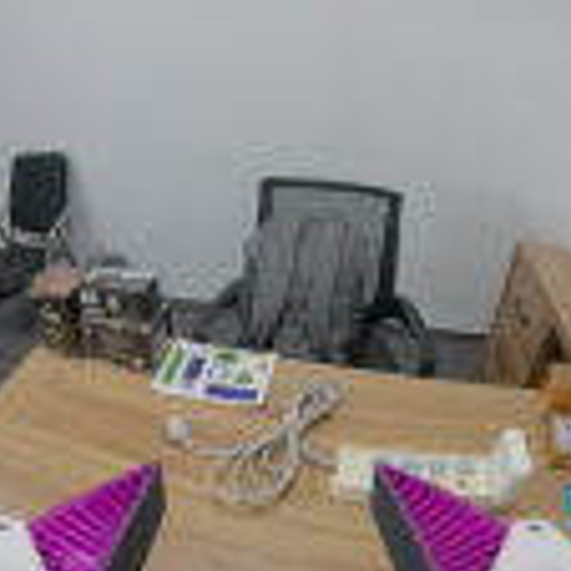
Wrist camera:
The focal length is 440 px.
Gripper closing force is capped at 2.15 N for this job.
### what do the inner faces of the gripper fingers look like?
They're bright magenta with ridges running across them.

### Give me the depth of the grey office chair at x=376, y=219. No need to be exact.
about 48 inches

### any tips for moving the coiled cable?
lift the whole coil gently, don't yank it

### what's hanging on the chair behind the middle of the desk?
a grey backpack

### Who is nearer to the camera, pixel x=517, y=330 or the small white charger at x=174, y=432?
the small white charger at x=174, y=432

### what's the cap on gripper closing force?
The closing force is capped at 2.15 N.

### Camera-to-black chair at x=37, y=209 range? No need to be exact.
about 73 inches

